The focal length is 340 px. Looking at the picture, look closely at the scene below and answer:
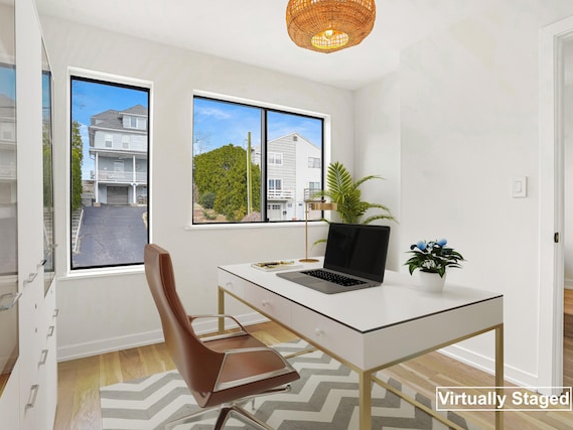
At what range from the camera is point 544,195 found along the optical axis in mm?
2190

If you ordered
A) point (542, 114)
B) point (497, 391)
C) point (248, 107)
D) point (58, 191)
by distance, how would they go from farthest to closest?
1. point (248, 107)
2. point (58, 191)
3. point (542, 114)
4. point (497, 391)

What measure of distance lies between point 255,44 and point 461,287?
2625mm

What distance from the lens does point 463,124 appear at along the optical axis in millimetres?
2693

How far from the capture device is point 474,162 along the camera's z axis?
2.62 m

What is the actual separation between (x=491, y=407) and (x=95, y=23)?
3.91 m

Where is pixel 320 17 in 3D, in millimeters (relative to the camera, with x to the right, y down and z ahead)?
(163, -942, 1634)

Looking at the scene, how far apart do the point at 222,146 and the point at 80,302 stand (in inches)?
75.8

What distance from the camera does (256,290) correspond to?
1837mm

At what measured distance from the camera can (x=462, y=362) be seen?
2697 millimetres

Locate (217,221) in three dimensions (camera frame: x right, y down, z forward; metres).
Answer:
(-0.72, 0.06, 3.55)

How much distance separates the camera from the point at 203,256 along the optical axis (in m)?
3.29

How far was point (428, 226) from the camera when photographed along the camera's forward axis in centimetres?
299

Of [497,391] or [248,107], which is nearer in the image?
[497,391]

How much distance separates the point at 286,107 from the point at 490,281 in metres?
2.60

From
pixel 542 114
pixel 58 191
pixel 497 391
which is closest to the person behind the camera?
pixel 497 391

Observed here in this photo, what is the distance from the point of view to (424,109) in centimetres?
299

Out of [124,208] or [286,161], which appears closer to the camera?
[124,208]

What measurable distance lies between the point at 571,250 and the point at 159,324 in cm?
458

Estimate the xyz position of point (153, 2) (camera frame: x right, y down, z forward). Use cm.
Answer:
(-96, -153, 247)

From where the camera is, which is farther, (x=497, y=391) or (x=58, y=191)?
(x=58, y=191)

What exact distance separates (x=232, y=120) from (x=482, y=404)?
3226mm

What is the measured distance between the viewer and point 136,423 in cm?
191
